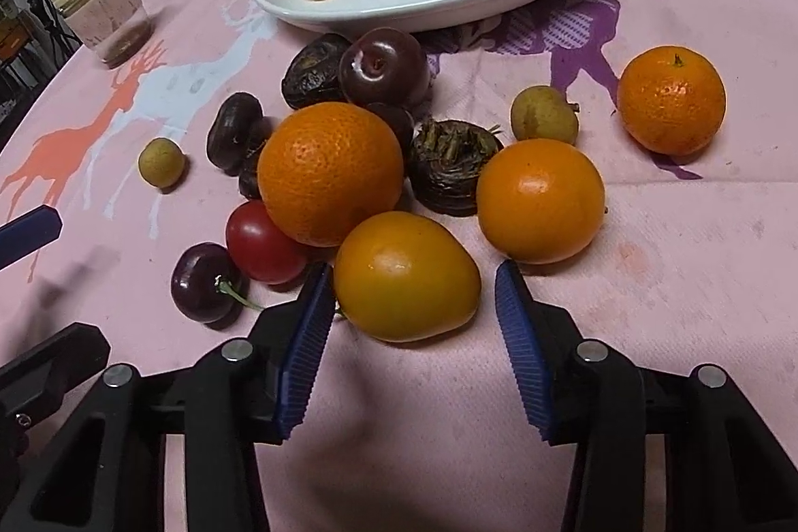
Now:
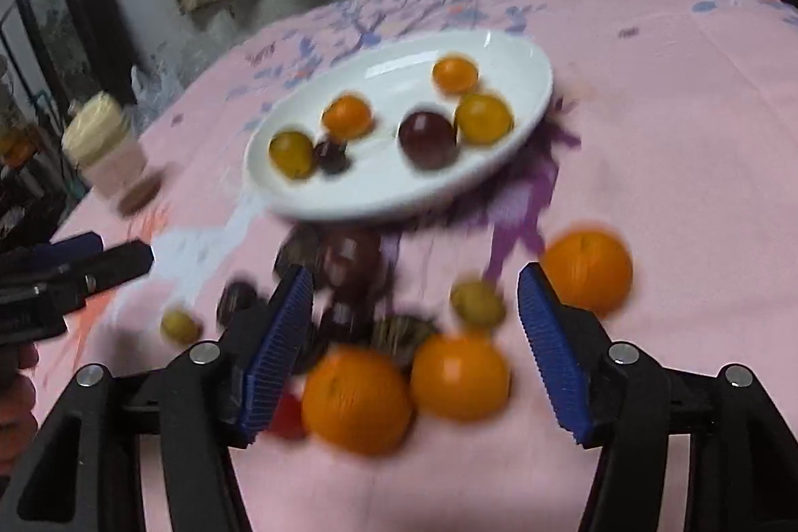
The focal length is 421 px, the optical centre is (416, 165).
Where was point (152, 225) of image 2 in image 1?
[141, 68]
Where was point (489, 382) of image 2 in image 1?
[584, 203]
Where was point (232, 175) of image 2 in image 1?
[236, 7]
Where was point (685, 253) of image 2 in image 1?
[765, 107]
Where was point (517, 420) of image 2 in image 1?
[601, 268]
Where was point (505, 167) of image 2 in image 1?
out of view
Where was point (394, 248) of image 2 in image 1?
[434, 62]
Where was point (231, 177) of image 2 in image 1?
[235, 9]
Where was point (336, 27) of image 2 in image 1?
out of view
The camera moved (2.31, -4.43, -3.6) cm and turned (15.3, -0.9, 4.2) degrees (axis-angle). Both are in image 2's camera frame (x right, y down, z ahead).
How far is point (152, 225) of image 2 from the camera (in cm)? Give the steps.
Match in image 1: (141, 68)
Lens distortion: too large to triangulate
Depth by eye ≈ 34.8 cm
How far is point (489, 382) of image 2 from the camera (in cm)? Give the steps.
Match in image 1: (584, 203)
Lens distortion: too large to triangulate
Depth by eye ≈ 13.8 cm
